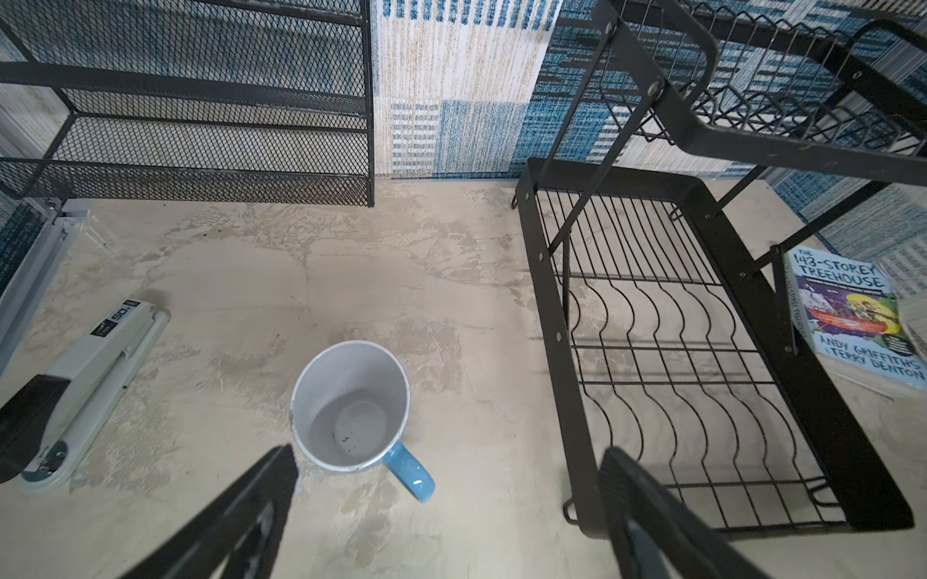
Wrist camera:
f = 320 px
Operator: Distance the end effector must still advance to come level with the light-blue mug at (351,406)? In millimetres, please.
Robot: 166 mm.
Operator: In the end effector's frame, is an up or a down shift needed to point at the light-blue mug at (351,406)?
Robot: Down.
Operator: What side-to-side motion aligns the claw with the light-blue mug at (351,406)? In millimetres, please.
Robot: Left 93 mm.
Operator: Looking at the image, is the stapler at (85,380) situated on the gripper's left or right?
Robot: Left.
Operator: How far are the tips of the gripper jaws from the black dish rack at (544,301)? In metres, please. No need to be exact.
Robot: 0.31 m.
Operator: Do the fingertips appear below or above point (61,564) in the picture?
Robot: Above.
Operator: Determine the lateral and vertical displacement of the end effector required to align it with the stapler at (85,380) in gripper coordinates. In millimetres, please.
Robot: Left 295 mm; down 99 mm.
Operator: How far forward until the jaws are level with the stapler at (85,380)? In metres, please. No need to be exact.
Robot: 0.14 m.
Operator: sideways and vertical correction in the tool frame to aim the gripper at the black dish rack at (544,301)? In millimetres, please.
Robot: Right 113 mm; down 102 mm.
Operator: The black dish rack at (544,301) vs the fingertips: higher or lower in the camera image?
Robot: Higher.
